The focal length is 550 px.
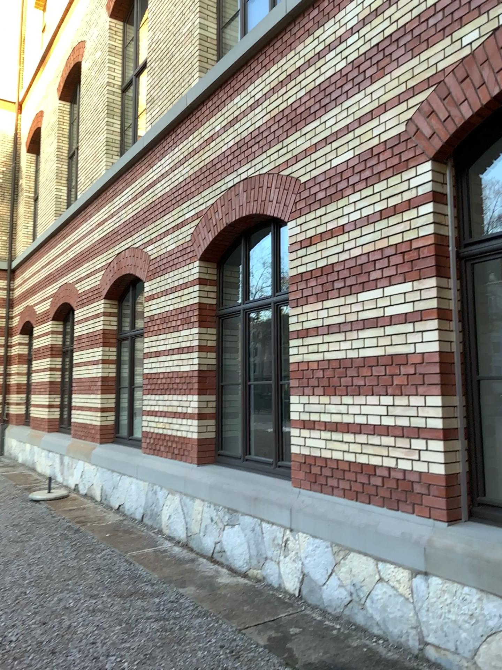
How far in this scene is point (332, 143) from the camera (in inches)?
178

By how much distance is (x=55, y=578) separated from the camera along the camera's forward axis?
15.6 feet

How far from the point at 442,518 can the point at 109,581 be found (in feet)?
9.38

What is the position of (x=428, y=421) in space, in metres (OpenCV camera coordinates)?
(1.18, 0.62, 3.65)

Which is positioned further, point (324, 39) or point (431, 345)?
point (324, 39)

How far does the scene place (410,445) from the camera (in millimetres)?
3729

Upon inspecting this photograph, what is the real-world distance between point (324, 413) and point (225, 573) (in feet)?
5.78

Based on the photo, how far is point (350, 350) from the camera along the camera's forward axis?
13.8 feet

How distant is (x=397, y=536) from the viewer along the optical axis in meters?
3.62

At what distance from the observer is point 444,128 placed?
3.59m

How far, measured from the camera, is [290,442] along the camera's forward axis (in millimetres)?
4773

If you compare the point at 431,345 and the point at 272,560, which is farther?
the point at 272,560

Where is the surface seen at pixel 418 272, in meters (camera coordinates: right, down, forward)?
(1.14, -0.38, 3.75)

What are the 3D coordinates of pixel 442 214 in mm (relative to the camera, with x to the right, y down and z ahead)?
(1304, -768, 3764)

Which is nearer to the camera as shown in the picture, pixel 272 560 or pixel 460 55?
pixel 460 55

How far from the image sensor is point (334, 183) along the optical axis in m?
4.47

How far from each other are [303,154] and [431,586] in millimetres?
3466

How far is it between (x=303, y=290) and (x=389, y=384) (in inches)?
49.0

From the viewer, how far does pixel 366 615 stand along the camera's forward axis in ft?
12.5

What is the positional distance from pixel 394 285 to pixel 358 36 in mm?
2057

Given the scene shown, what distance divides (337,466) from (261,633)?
1273mm
